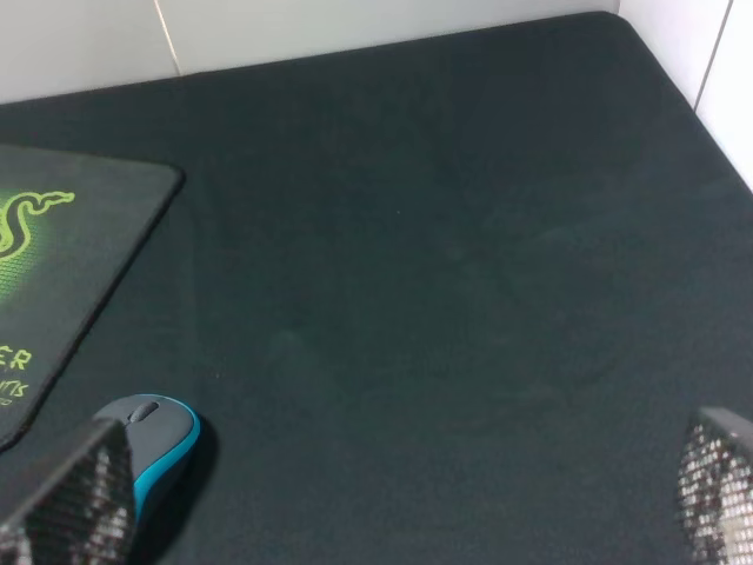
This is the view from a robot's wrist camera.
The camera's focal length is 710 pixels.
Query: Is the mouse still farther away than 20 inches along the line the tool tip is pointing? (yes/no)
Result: No.
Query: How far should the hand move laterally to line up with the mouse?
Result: 4.6 inches to the left.
